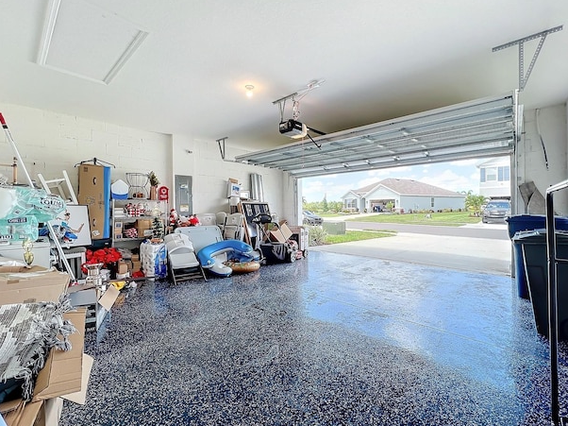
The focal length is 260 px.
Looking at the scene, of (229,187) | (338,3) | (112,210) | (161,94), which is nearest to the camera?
(338,3)

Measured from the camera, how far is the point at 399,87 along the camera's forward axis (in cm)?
362

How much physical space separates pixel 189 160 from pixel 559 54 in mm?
6363

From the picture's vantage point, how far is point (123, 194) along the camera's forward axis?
5.07 meters

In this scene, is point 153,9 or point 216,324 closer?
point 153,9

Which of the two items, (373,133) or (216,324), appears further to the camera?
(373,133)

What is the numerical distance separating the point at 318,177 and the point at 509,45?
5.90 m

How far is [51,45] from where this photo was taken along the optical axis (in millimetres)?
2703

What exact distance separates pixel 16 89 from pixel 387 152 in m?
6.25

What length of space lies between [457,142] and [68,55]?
5.84 m

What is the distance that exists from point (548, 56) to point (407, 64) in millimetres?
1556

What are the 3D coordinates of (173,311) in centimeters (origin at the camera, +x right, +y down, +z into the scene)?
(-135, 120, 325)

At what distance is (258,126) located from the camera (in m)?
5.45

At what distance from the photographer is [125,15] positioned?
2.29m

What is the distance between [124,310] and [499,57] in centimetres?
529

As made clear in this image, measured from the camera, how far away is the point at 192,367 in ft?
6.71

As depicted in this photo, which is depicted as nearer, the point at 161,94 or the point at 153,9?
the point at 153,9

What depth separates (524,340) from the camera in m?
2.31

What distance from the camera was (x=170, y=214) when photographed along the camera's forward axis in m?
5.81

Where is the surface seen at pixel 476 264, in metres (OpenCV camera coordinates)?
(4.15, 1.10, 5.55)

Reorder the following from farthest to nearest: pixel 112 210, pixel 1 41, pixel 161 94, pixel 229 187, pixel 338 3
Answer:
pixel 229 187, pixel 112 210, pixel 161 94, pixel 1 41, pixel 338 3

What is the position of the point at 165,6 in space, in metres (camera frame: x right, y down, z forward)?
(-0.97, -1.69, 2.19)

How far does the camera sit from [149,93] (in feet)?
12.8
